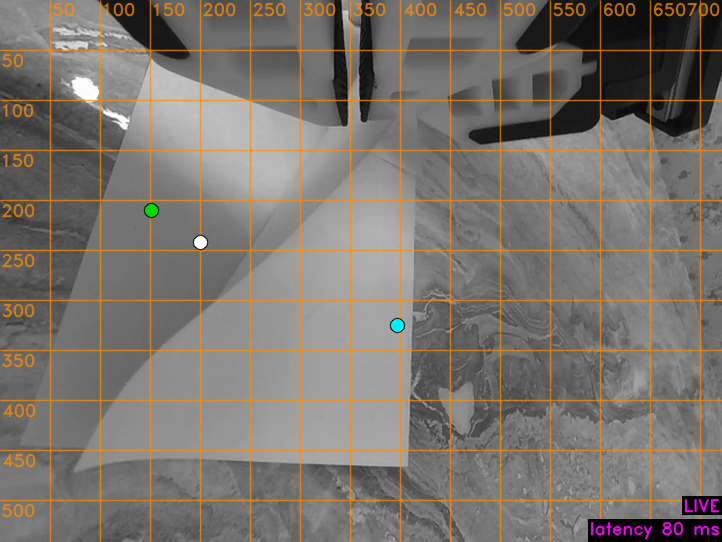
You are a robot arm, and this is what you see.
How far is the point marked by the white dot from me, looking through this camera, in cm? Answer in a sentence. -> The distance between the lens and the point marked by the white dot is 10.2 centimetres.
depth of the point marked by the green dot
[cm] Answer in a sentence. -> The point marked by the green dot appears at a camera distance of 9.6 centimetres.
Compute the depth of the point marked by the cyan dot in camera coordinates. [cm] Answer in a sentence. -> The distance between the lens and the point marked by the cyan dot is 14.4 centimetres.
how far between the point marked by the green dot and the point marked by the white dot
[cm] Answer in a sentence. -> From the point marked by the green dot to the point marked by the white dot it is 1.2 centimetres.
